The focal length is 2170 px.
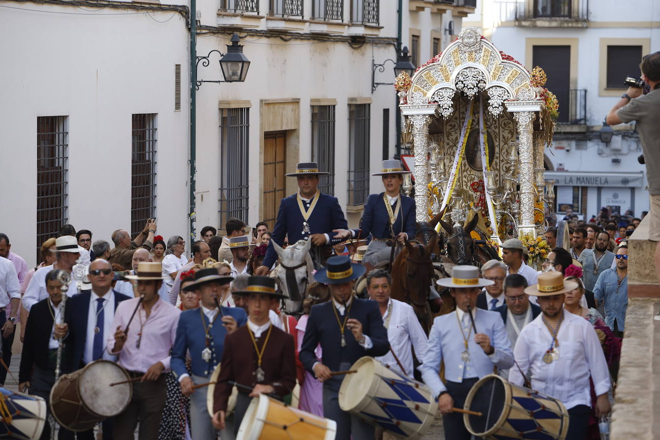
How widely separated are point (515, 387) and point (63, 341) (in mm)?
3640

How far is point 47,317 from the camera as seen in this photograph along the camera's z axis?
51.9 ft

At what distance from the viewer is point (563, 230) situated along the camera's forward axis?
33175mm

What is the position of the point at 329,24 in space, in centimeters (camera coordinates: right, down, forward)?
(-1, -373, 4137)

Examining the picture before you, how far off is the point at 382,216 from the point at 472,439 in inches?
231

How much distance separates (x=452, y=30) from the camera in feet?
189

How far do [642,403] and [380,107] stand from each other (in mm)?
35662

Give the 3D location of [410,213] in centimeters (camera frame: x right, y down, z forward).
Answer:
(78, -6, 2115)

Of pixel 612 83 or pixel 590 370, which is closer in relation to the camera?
pixel 590 370

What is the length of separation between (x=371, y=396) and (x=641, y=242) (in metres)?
4.25

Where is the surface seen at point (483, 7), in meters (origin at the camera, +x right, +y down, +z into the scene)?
(4.92, -6.84, 69.85)

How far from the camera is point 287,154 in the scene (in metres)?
40.2

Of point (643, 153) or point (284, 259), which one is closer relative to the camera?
point (643, 153)

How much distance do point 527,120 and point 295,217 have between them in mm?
12377

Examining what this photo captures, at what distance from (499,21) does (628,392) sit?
57.2 meters

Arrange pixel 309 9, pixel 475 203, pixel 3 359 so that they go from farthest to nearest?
pixel 309 9 → pixel 475 203 → pixel 3 359

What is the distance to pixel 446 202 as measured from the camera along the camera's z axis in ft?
110

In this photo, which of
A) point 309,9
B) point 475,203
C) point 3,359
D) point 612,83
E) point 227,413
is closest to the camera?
point 227,413

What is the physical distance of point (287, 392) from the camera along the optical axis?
13.7m

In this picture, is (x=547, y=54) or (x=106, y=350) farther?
(x=547, y=54)

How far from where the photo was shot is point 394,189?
68.9 feet

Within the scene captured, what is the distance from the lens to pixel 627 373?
13.0 metres

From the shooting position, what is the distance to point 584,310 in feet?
56.2
